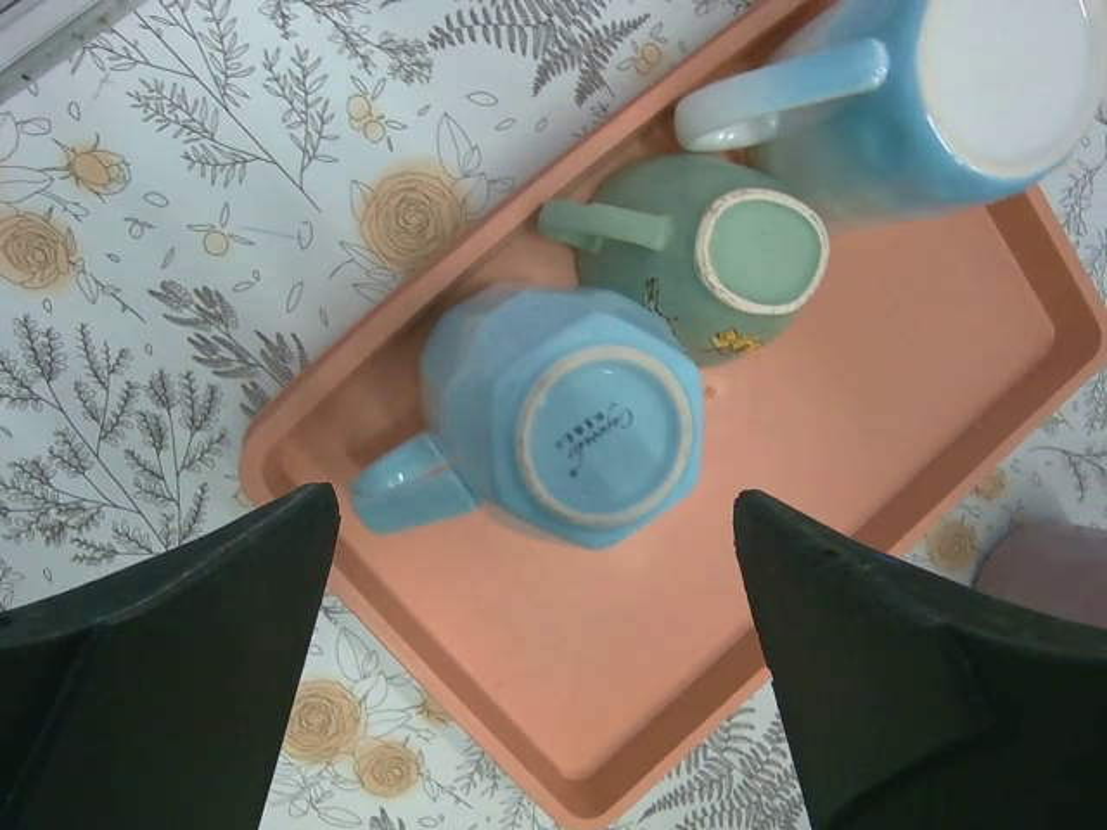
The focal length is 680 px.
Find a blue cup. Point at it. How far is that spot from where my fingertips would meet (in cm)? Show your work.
Where the fingertips would meet: pixel (533, 503), depth: about 14.9 cm
Blue cup: pixel (563, 396), depth: about 17.0 cm
Forward = object depth - fingertip depth = 17.0 - 14.9 = 2.1 cm
Right of the fingertips: about 0.7 cm
Down from the fingertips: about -2.4 cm
Distance = sqrt(forward^2 + right^2 + down^2) = sqrt(2.1^2 + 0.7^2 + (-2.4)^2) = 3.3 cm
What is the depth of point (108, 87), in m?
0.247
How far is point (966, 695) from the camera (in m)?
0.069
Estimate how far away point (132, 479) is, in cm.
26.8
